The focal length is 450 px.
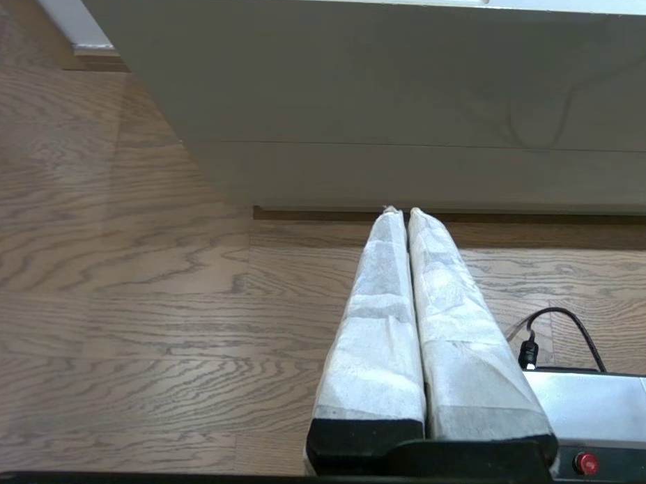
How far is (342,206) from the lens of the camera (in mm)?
918

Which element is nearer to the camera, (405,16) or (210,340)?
(405,16)

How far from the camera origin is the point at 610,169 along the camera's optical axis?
2.294 ft

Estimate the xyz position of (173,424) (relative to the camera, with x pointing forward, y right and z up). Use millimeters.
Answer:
(881, -278, -344)

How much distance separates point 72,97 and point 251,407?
0.810 meters

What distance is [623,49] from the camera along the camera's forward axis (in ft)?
1.463

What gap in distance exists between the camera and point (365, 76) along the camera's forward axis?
1.734 ft

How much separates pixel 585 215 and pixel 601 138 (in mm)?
413

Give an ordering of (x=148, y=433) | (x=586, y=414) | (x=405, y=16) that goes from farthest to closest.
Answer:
(x=148, y=433) → (x=586, y=414) → (x=405, y=16)

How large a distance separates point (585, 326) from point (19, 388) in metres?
1.130

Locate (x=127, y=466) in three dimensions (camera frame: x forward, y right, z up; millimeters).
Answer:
(822, -338, -394)

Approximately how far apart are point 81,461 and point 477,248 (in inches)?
33.84

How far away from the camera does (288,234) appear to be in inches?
38.47

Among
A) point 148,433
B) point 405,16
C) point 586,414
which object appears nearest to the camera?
point 405,16

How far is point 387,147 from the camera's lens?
2.229 feet

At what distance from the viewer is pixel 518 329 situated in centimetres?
89.8

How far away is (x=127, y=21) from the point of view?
44.6cm

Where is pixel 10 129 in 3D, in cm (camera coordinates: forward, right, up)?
(108.2, -69.0, 24.9)

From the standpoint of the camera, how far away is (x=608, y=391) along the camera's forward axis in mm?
618

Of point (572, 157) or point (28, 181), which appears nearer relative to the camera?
point (572, 157)

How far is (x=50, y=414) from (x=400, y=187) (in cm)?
78.1

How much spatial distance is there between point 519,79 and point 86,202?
89.6cm

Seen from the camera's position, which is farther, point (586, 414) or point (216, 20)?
point (586, 414)
